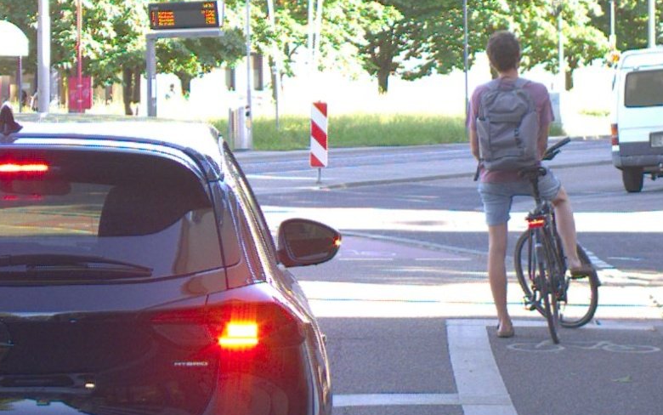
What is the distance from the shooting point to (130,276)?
7015 mm

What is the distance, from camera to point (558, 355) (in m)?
17.0

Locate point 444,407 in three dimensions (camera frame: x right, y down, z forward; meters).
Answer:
(0.54, 0.96, 14.15)

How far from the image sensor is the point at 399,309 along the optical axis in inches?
801

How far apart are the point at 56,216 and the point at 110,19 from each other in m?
69.4

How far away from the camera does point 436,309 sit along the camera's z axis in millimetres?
20352

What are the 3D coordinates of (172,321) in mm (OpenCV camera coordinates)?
(-383, 275, 7021)

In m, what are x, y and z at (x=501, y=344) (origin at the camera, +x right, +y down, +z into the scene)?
(1.01, 0.82, 17.53)

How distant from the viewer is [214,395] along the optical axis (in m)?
7.00

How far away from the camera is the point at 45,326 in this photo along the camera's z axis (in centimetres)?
693

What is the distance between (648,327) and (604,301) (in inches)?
92.5

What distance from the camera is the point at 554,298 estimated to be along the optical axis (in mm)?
18608

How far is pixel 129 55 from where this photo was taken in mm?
75728

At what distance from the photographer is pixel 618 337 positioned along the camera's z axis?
18.2m
